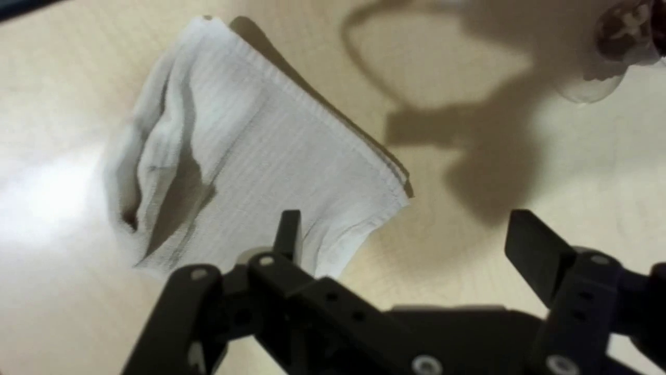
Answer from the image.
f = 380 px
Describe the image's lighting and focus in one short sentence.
The image is slightly soft, with a bright glare on the left and shadows on the table.
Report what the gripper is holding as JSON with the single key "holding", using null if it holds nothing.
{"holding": null}
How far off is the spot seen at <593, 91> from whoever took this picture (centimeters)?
36.1
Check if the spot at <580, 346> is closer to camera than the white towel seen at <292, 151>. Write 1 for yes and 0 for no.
1
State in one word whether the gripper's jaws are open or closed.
Open
